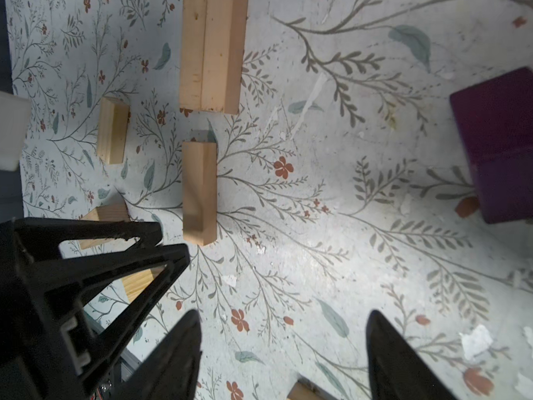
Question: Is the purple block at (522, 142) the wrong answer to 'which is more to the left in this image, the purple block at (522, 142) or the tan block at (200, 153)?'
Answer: yes

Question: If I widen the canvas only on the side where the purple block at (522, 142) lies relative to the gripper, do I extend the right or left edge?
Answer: right

